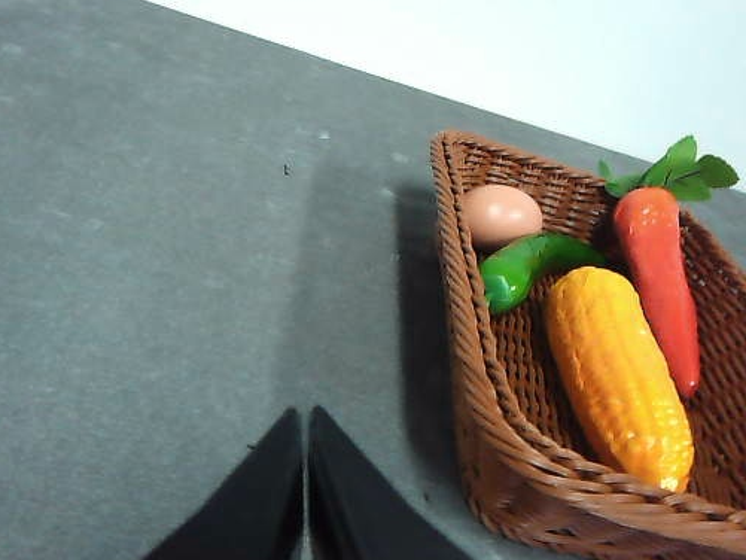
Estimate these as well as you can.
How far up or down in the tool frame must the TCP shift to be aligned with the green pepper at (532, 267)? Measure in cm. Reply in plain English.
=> The TCP, moving up or down in the gripper frame to center on the green pepper at (532, 267), needs to go 6.5 centimeters down.
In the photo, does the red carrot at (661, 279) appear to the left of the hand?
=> No
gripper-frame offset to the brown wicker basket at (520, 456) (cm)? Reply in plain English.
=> 6.8 centimeters right, 6.4 centimeters down and 7.8 centimeters forward in the gripper frame.
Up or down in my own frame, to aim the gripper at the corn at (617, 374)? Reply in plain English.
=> In gripper coordinates, the vertical direction toward the corn at (617, 374) is down.
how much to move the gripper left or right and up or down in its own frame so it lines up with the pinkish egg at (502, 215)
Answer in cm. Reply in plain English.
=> Aligning the claw with the pinkish egg at (502, 215) in the gripper's own frame takes 12.1 centimeters right and 4.8 centimeters down.
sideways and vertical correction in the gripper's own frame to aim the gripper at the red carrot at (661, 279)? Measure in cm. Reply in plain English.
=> The in-plane displacement from the gripper axis to the red carrot at (661, 279) amounts to 20.9 centimeters right and 7.8 centimeters down.
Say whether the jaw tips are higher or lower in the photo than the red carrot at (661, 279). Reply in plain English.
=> The jaw tips are lower in the photo.
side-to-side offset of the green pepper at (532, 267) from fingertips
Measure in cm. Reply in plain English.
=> Just about 12.7 centimeters right.
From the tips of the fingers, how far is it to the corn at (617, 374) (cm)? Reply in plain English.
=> It measures 22.2 centimeters.
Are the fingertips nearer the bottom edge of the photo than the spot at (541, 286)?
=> Yes.
